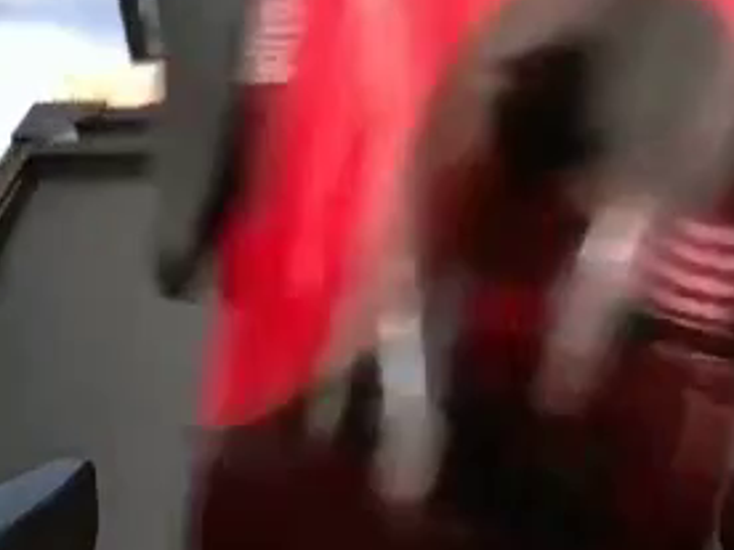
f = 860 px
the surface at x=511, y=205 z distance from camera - 8.2 cm
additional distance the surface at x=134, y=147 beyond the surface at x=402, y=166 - 66.0 cm
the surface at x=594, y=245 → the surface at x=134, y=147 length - 70.4 cm
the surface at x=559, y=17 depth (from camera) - 8.1 cm
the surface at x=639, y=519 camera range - 8.7 cm
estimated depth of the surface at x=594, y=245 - 8.2 cm
